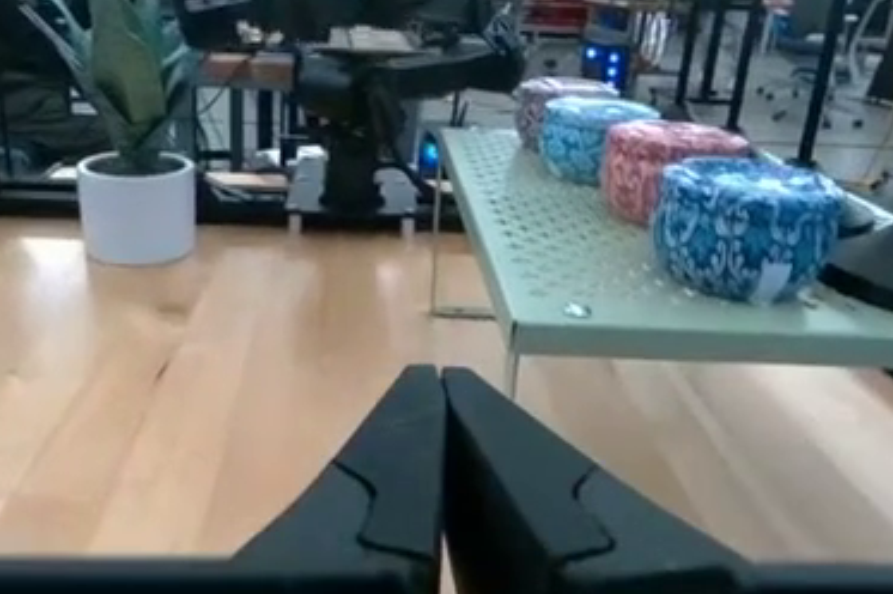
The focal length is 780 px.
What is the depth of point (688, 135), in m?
0.343
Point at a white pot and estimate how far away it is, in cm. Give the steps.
Position in the image: (132, 209)
Edges: (80, 209), (195, 209)
Size in the image = 195 - 80 = 115 px
Actual size: about 9.0 cm
Distance from the camera = focal length * actual size / size in the image = 780 * 9.0 / 115 = 61.0 cm
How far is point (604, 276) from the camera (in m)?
0.285
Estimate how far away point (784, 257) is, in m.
0.257
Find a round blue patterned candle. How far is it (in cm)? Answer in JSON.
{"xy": [745, 221], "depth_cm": 25.5}
